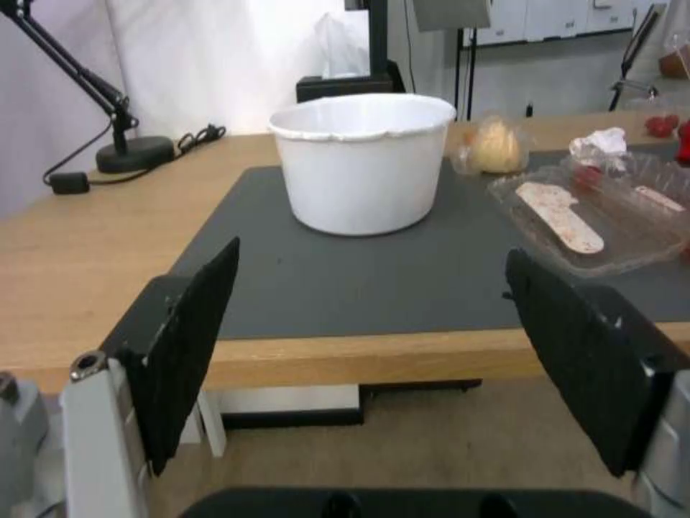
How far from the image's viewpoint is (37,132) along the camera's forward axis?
0.879 m

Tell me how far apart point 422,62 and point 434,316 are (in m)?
3.351

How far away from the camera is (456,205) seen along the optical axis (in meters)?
0.450

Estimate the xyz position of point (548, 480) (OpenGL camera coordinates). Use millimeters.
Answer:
(619, -500, -1054)

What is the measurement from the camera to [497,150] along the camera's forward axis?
0.519 meters

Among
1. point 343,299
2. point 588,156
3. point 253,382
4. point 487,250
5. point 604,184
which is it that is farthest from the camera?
point 588,156

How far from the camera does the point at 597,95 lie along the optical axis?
3.430 m

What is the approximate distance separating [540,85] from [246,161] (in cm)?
363.8

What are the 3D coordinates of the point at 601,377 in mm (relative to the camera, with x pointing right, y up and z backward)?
(62, -21, -84)

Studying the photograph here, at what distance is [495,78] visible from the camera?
340.2 cm

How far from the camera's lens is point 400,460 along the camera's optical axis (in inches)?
44.86

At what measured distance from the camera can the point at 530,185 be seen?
44.5 cm

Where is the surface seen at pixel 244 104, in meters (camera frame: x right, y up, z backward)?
(-0.250, 0.294, -0.874)

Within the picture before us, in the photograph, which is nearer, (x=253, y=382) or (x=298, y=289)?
(x=253, y=382)

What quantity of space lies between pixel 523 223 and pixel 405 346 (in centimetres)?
22.1

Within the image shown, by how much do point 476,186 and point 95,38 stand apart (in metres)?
0.884

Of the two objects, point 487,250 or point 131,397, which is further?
point 487,250

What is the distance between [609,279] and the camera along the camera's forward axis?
30.8cm

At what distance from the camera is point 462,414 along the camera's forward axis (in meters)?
1.253

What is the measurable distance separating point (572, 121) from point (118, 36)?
108.1cm

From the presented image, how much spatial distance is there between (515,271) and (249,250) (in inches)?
12.52

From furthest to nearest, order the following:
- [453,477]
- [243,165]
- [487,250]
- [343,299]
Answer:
[453,477], [243,165], [487,250], [343,299]

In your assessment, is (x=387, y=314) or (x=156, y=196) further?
(x=156, y=196)
